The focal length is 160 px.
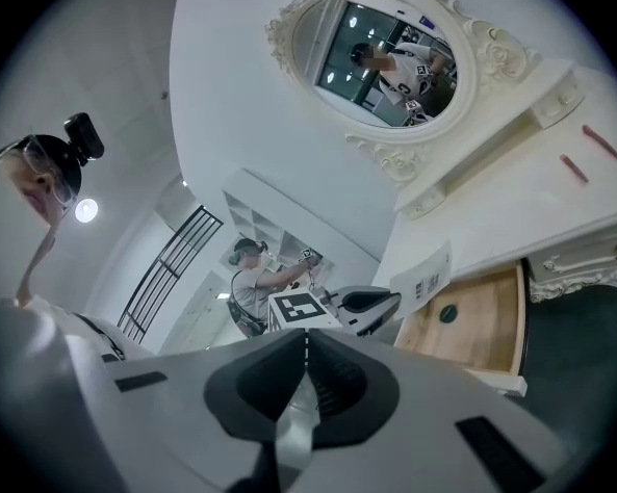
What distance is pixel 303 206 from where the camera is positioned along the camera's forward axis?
4.025 feet

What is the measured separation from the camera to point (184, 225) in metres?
3.048

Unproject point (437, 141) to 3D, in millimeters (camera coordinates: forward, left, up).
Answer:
(386, -431, 355)

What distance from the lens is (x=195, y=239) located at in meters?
3.110

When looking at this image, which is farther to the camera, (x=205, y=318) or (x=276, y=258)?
(x=205, y=318)

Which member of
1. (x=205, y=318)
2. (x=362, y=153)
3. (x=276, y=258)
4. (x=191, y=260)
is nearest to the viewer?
(x=362, y=153)

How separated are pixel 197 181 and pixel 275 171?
75.73 inches

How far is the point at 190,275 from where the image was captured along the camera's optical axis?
2.769 m

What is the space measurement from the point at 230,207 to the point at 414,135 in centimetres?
146.1

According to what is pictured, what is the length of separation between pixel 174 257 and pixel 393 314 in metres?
4.102

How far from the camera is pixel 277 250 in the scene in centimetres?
167.7

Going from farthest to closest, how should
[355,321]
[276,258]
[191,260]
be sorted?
[191,260] > [276,258] > [355,321]

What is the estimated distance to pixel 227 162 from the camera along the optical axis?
1258 mm

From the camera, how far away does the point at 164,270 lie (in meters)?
2.662

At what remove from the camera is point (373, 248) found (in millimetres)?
1155

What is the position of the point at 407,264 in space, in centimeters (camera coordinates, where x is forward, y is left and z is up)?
(46.3, -32.4, -5.8)

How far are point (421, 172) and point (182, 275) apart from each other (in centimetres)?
389.0

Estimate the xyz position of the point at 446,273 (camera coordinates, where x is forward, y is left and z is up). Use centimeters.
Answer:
(23.4, -25.8, -4.7)

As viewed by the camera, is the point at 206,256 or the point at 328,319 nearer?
the point at 328,319

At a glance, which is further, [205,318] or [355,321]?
[205,318]

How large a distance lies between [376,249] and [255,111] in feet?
3.937

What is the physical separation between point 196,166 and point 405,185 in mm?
2317

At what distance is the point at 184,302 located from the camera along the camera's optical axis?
2580 millimetres
